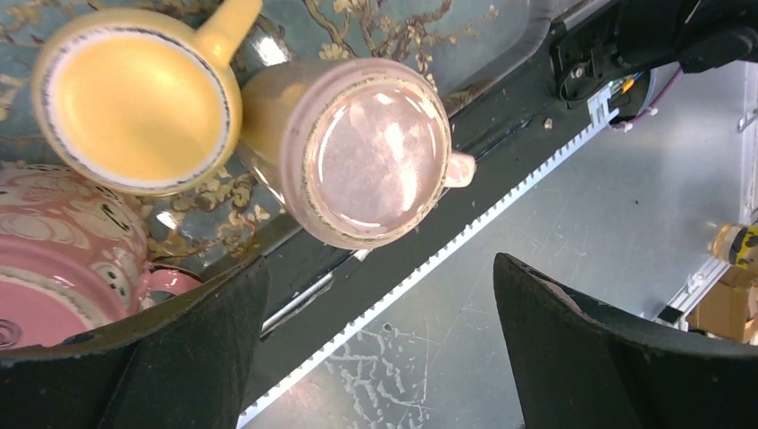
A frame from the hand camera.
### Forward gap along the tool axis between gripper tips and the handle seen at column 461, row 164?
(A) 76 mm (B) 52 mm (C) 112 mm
(A)

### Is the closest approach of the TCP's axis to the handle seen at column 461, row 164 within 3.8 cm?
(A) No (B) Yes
(A)

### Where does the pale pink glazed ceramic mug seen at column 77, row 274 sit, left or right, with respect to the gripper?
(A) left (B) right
(A)

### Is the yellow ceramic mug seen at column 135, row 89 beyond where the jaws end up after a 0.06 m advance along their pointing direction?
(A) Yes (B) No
(B)

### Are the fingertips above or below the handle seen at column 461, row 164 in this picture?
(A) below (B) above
(A)

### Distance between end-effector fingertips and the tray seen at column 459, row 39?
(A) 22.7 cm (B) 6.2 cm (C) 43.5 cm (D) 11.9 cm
(A)

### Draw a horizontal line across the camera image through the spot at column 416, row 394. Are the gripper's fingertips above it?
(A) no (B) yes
(B)

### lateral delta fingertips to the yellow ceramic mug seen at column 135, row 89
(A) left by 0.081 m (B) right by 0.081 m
(A)

